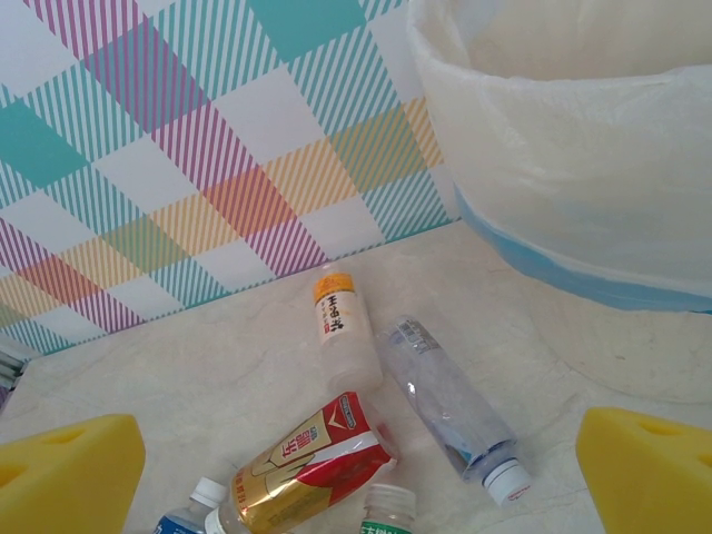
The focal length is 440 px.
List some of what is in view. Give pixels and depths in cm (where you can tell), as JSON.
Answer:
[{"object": "orange-capped bottle", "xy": [339, 328], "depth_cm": 44.7}, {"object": "white-capped bottle", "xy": [445, 401], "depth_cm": 36.6}, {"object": "light blue band", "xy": [556, 260]}, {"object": "gold-and-red bottle", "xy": [312, 462], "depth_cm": 36.2}]

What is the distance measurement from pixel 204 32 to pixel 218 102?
0.224 ft

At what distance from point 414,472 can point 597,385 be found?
0.173 meters

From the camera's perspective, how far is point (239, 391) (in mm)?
531

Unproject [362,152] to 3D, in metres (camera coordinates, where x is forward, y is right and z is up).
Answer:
(0.492, 0.013, 0.130)

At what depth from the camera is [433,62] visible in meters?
0.196

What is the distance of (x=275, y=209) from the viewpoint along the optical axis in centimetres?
55.2

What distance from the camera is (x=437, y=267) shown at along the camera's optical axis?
0.514m

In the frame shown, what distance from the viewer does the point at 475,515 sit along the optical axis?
344 mm

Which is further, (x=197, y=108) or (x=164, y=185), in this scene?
(x=164, y=185)

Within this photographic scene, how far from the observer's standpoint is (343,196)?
21.12 inches

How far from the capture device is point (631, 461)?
0.077 metres

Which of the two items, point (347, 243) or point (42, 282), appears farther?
point (42, 282)

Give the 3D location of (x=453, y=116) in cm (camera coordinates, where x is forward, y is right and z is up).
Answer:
(19.7, 4.6, 6.9)

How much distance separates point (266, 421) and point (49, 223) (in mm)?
388

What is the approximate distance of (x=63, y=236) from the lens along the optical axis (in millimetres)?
589

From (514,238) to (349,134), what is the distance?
0.298 m

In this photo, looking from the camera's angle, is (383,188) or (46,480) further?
(383,188)
